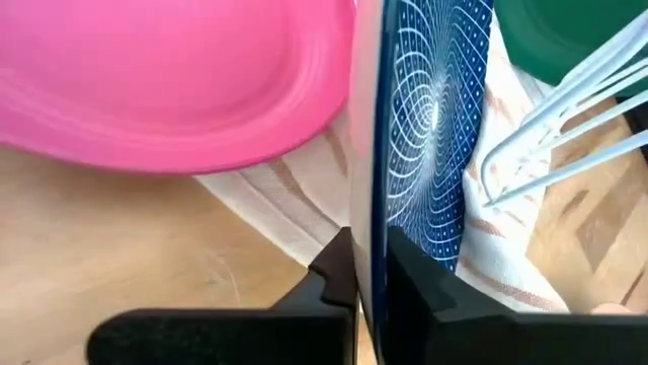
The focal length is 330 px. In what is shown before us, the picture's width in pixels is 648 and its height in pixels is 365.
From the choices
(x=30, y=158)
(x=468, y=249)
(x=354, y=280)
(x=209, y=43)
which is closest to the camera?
(x=354, y=280)

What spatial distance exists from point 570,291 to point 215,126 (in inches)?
12.41

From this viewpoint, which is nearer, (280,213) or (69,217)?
(69,217)

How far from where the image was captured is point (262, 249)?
14.9 cm

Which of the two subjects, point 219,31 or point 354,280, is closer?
point 354,280

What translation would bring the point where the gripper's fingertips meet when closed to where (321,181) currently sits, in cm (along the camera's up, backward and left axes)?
(2.1, -6.2, 1.3)

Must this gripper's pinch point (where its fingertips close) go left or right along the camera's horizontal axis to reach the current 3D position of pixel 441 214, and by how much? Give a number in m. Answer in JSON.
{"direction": "right", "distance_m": 0.052}

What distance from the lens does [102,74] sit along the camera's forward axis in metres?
0.124

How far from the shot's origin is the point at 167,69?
13.8 cm

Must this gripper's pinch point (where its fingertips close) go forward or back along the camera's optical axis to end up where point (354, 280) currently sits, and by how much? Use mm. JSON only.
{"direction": "back", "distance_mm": 40}

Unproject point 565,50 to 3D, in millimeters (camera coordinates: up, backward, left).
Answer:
(153, -365, -269)

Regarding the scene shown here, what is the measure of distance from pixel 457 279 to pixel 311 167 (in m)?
0.111

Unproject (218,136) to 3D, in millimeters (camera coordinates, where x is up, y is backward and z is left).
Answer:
(21, -138, 46)

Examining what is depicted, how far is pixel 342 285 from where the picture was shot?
6.6 centimetres

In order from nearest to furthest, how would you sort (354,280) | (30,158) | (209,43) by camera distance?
(354,280), (30,158), (209,43)

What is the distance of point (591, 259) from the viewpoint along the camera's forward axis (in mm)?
314

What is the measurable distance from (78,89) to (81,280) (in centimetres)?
6.8

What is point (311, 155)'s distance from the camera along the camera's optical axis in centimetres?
17.3

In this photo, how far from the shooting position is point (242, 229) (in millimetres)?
146

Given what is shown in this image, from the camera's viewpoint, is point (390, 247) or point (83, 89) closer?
point (390, 247)

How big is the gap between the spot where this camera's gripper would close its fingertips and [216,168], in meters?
0.062

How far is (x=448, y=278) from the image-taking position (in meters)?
0.069

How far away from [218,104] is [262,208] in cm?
5.0

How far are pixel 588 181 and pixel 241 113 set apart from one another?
393mm

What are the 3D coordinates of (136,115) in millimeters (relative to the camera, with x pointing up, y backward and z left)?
(27, -125, 73)

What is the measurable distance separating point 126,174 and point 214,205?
0.036 metres

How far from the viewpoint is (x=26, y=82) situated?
11.0 cm
